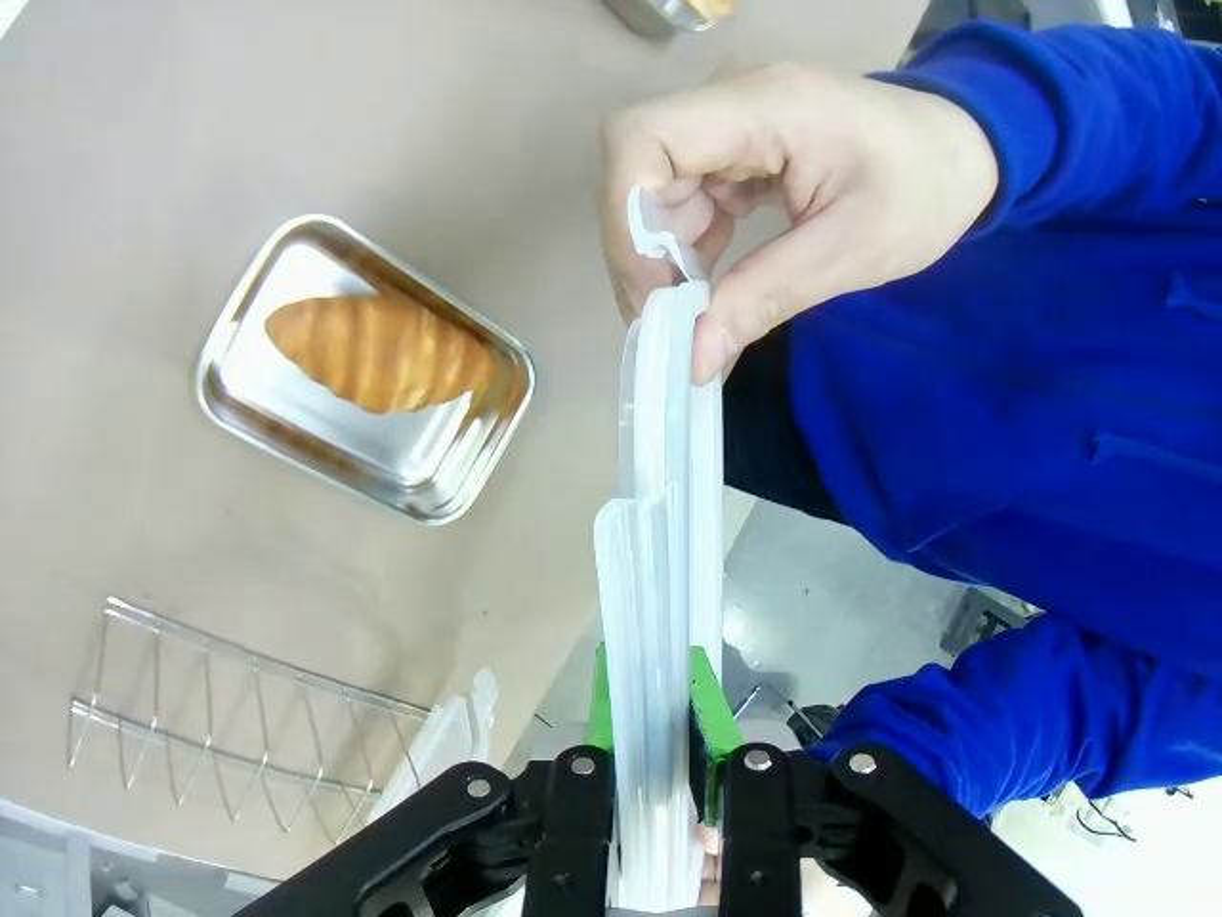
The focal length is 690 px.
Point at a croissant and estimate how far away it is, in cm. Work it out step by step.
Location: (384, 352)
Endpoints: (377, 294), (383, 411)
Apparent size = sqrt((383 - 377)^2 + (411 - 294)^2) = 117 px
Physical size: about 7.0 cm
Depth = focal length * physical size / apparent size = 690 * 7.0 / 117 = 41.3 cm
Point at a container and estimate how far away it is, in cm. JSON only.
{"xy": [422, 463], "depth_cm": 45.9}
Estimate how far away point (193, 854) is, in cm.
42.5
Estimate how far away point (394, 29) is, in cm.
35.8
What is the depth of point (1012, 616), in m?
2.903
